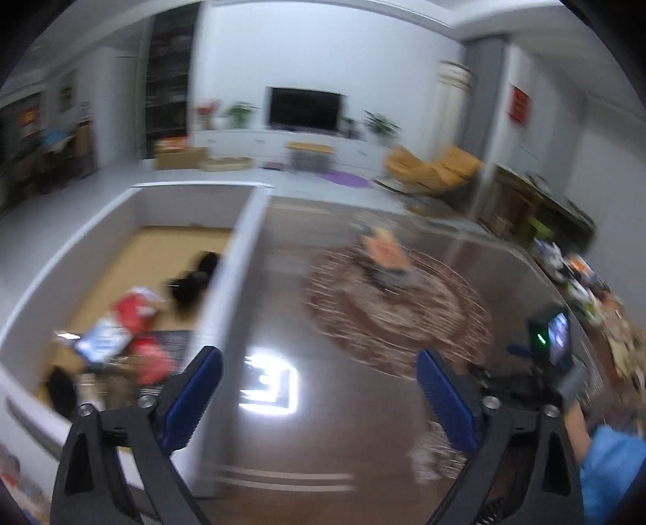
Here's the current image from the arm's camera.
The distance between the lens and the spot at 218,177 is 2.24m.
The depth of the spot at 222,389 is 0.26m.
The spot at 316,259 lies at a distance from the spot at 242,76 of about 3.04m.
